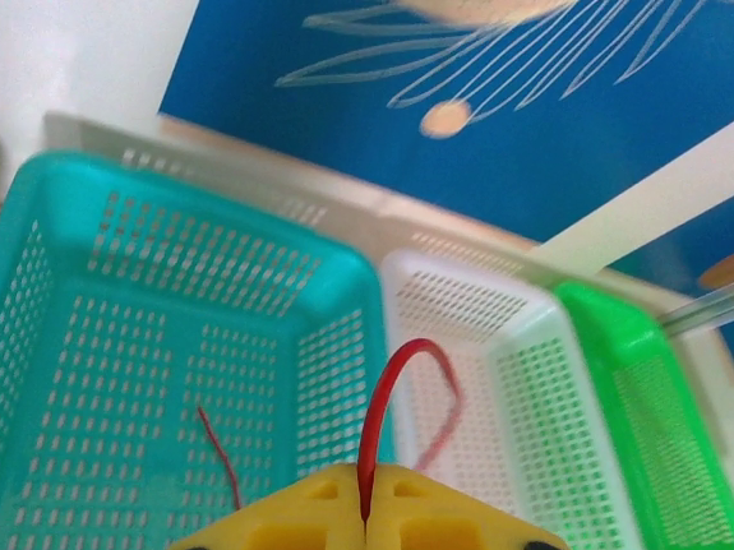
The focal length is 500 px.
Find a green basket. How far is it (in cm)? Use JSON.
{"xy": [688, 517], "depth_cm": 63.6}
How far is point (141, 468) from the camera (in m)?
0.351
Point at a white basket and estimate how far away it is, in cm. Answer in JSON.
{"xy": [530, 452], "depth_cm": 54.5}
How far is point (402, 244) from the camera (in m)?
0.524
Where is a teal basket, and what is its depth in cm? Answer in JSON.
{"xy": [133, 299], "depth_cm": 40.0}
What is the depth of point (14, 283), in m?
0.283
